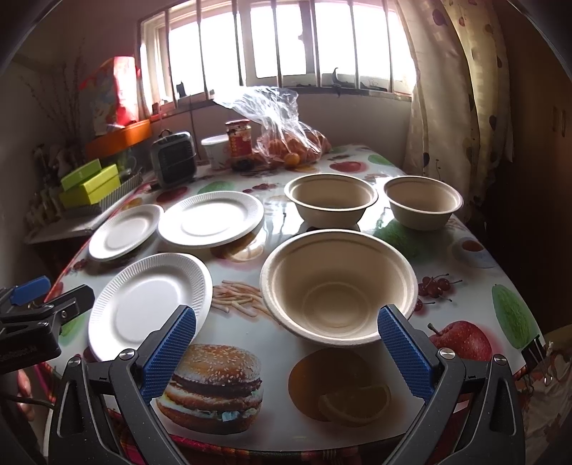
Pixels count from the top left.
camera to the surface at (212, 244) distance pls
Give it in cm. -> 27.5 cm
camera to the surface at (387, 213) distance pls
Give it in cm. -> 32.7 cm
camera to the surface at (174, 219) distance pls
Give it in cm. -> 33.8 cm
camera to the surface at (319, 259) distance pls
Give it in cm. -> 22.3 cm
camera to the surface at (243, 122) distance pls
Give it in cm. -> 47.7 cm
